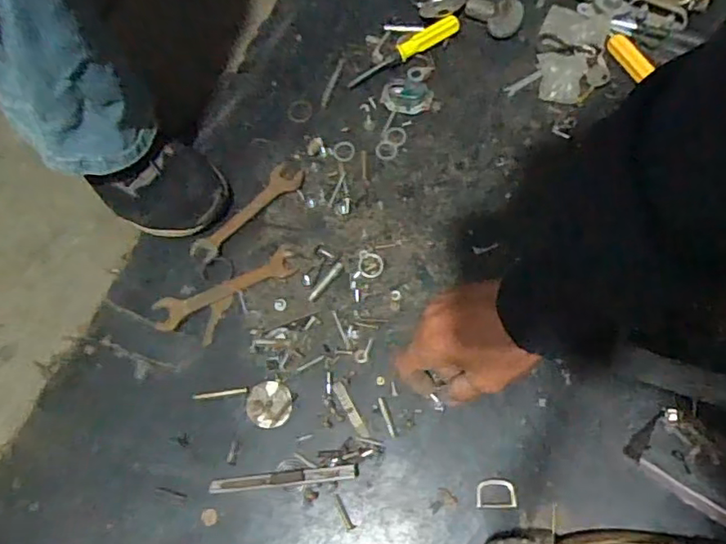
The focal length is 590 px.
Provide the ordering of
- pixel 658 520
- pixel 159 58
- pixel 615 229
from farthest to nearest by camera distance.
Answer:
pixel 159 58 → pixel 615 229 → pixel 658 520

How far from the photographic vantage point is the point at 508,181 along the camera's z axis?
0.560 m

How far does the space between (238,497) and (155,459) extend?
0.078m

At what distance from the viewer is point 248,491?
476 millimetres

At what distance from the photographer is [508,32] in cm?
60.3

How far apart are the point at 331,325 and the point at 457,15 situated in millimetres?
344

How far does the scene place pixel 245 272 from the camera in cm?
54.5

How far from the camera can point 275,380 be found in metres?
0.509

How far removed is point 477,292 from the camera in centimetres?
43.9

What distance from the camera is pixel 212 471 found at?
0.485 meters

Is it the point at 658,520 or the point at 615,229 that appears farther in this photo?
the point at 615,229

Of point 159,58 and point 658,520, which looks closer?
point 658,520

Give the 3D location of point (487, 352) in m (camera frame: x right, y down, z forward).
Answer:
(0.086, 0.056, 0.410)

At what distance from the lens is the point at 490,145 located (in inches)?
22.56

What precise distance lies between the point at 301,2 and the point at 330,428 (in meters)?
0.461

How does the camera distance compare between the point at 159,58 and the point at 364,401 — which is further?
the point at 159,58

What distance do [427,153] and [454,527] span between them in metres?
0.335

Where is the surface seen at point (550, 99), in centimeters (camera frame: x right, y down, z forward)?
(18.3, -16.9, 57.8)

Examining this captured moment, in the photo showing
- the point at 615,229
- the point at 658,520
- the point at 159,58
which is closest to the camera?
the point at 658,520

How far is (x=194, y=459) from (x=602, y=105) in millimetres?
489

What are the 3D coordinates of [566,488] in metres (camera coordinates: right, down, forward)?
(0.160, 0.170, 0.465)

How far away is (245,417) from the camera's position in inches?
19.64

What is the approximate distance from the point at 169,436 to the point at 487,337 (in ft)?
0.919
